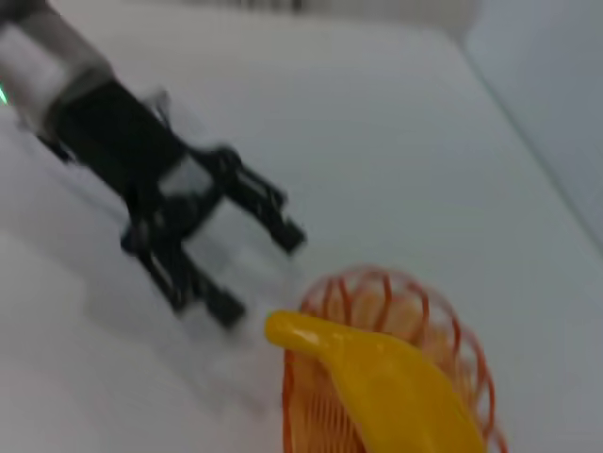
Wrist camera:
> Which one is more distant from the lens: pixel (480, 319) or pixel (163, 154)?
pixel (480, 319)
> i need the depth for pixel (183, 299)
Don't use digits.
two hundred ninety-six millimetres
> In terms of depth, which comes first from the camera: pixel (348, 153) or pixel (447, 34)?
pixel (348, 153)
